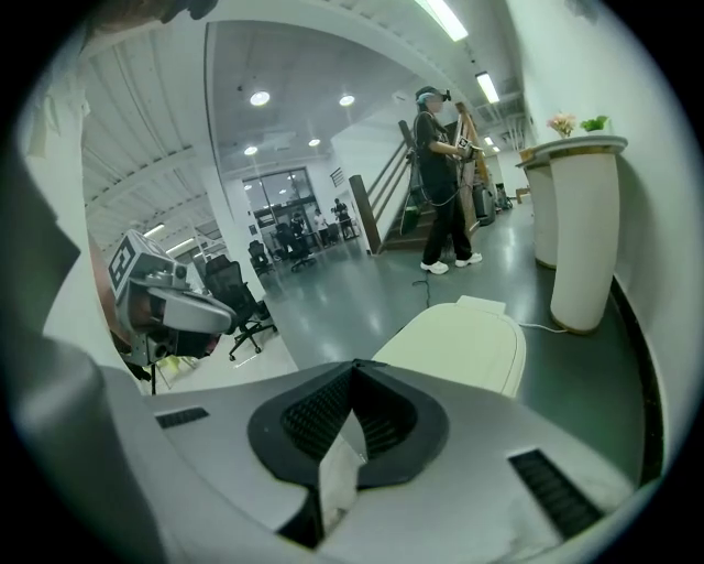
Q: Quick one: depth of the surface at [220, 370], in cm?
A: About 158 centimetres from the camera.
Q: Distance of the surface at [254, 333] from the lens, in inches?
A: Looks like 80 inches.
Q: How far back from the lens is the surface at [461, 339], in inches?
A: Somewhere near 9 inches.
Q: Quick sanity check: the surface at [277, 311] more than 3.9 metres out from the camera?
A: No
